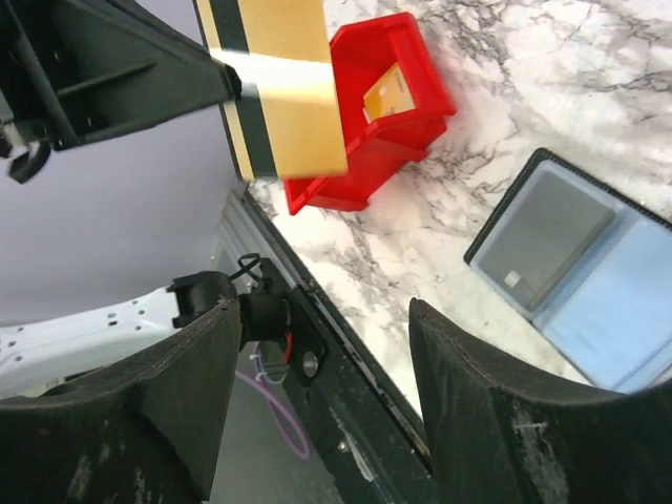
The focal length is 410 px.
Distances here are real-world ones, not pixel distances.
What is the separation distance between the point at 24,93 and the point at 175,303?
0.30 metres

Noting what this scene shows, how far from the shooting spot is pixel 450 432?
92mm

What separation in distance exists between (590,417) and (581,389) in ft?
0.09

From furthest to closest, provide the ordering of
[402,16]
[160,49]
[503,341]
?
[402,16] → [503,341] → [160,49]

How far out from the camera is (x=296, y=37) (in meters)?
0.17

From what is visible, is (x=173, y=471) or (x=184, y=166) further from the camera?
(x=184, y=166)

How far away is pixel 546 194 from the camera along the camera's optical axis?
280mm

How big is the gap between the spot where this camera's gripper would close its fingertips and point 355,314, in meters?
0.31

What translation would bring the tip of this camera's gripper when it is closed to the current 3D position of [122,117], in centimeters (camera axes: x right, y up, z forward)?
(-10.0, 8.7, 5.0)

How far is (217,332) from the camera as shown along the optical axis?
0.12 metres

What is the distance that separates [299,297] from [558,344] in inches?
12.97

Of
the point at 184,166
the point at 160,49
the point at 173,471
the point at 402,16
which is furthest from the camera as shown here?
the point at 184,166

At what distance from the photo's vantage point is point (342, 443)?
45.4 cm

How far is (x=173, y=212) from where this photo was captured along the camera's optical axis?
0.71 m

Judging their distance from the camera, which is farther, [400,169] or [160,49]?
[400,169]

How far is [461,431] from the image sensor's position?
0.08 metres

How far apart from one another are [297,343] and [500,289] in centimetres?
29.6

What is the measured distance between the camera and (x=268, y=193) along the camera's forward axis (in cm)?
63.3

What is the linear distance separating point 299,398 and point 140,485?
0.47 metres

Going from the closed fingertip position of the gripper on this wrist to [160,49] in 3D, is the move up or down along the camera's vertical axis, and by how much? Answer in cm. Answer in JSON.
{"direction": "up", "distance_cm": 11.1}

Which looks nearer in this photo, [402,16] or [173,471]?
[173,471]

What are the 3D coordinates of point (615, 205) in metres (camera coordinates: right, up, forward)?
(0.170, 0.031, 0.251)

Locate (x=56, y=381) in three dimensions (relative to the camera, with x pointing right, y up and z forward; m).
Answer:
(-0.291, -0.130, 0.418)

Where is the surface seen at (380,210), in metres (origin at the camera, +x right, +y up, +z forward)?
(0.043, 0.047, 0.432)

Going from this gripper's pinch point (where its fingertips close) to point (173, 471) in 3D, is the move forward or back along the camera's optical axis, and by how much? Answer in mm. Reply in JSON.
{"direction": "back", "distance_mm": 60}

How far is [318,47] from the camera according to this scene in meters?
0.17

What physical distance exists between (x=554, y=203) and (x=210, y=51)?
230 millimetres
